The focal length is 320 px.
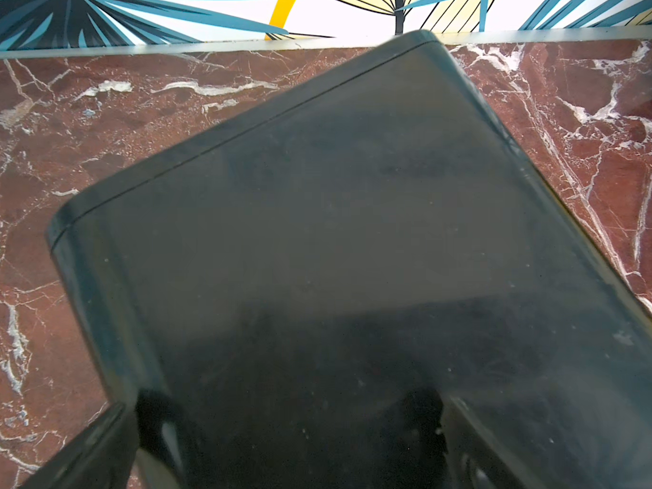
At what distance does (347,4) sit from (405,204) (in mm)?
329

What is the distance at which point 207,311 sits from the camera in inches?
4.12

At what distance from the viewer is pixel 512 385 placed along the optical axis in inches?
4.25

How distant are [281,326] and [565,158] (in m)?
0.405

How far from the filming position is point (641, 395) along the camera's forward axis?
11.1 centimetres

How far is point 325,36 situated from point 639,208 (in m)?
0.386

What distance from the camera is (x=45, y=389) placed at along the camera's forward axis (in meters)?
0.235

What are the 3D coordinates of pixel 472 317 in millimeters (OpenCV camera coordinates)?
(47, 22, 113)

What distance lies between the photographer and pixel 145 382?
97 mm

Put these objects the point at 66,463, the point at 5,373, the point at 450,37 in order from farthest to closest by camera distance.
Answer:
1. the point at 450,37
2. the point at 5,373
3. the point at 66,463

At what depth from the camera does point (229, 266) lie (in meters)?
0.111

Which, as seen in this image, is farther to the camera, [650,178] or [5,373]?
[650,178]

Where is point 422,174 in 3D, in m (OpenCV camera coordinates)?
(0.037, -0.026, 0.131)

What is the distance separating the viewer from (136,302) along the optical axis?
0.103 metres

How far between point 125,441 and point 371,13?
43.0 centimetres

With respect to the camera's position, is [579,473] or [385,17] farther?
[385,17]

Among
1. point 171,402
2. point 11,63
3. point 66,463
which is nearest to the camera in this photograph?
point 66,463

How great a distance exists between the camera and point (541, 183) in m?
0.134

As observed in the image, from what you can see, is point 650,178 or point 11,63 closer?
point 11,63

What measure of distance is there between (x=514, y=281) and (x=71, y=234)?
0.160 metres

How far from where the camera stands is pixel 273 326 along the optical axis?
0.346ft

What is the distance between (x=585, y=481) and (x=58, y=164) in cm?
39.5

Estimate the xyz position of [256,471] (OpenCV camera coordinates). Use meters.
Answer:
(-0.021, 0.062, 0.094)
